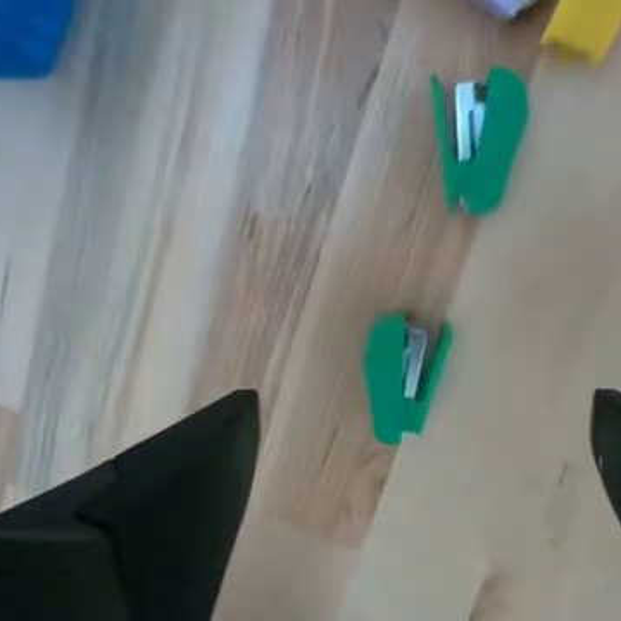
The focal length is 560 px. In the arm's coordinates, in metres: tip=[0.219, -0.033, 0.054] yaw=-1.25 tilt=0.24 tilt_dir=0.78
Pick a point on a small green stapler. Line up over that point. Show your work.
Small green stapler: pixel (409, 375)
Going straight down, the gripper lands at: (433, 351)
Gap right in the image ≈ -0.006 m
Gap up in the image ≈ -0.006 m
Image right, in the arm's axes = (cos(yaw), sin(yaw)) = (cos(-1.25), sin(-1.25)) = (0.315, -0.949)
Image up, in the arm's axes = (-sin(yaw), cos(yaw)) = (0.949, 0.315)
Move = gap right × image right + gap up × image up = -0.006 × (0.315, -0.949) + (-0.006) × (0.949, 0.315) = (-0.008, 0.004) m
New position = tip + move = (0.219, -0.033) + (-0.008, 0.004) = (0.211, -0.029) m
Length of the move = √((-0.008)² + 0.004²) = 0.009 m
Lined up already (within 0.02 m)? 0.009 < 0.02, so yes
